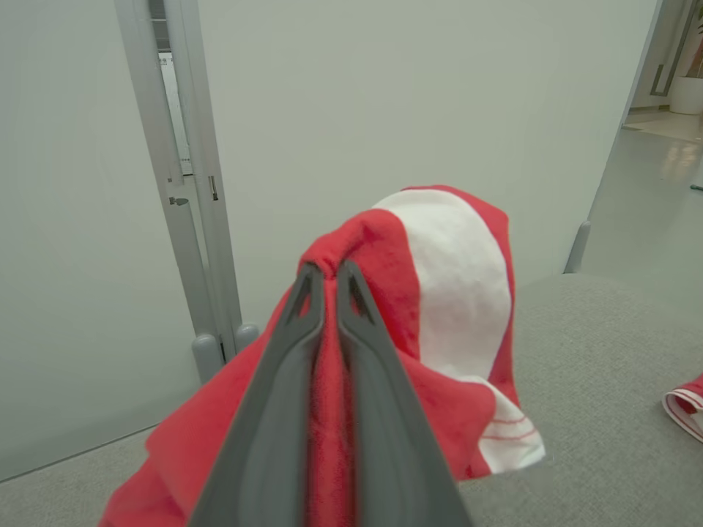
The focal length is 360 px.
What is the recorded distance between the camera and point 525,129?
0.748 metres

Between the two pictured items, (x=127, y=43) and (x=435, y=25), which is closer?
(x=127, y=43)

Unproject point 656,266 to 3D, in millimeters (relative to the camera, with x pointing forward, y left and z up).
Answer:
(1591, -1279, -10)

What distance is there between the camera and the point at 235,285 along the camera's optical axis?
0.565 metres

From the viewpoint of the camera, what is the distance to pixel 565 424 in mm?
315

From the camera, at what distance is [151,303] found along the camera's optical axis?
20.06 inches

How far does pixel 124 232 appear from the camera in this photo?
1.469ft

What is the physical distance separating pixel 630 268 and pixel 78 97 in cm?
190.8

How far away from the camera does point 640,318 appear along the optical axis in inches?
18.14

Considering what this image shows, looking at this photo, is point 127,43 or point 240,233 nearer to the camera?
point 127,43

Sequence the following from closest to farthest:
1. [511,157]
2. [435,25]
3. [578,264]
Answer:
[435,25]
[511,157]
[578,264]

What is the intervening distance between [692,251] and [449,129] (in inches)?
68.23

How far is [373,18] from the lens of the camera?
1.589 ft

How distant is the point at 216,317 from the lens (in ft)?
1.901

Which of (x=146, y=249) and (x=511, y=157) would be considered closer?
(x=146, y=249)

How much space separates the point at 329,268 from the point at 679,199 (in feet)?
9.434

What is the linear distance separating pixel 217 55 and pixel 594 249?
1.781 metres

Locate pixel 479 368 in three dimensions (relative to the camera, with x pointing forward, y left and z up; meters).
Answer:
(0.130, -0.044, -0.036)

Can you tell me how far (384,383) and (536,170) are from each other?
88.9cm

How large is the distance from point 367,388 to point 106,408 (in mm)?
660

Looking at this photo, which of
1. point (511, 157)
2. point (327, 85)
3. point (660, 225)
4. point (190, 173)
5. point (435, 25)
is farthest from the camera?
point (660, 225)

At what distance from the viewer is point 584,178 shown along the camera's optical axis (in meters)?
0.944

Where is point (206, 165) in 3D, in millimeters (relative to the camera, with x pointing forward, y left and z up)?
(458, 193, 132)
